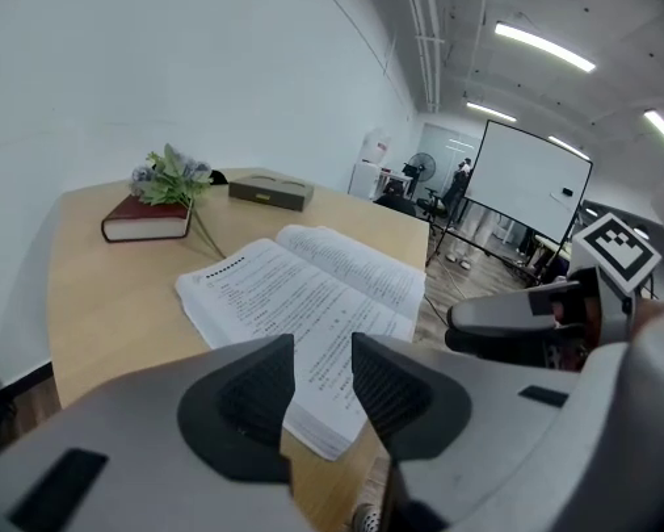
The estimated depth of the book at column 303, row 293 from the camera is 24.9 centimetres.
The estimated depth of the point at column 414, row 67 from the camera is 275.0 centimetres.
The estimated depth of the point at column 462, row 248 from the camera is 266.4 centimetres.
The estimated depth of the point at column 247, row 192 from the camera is 52.4 centimetres.
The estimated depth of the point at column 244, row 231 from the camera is 37.9 centimetres.
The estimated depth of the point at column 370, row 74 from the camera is 164.7 centimetres.
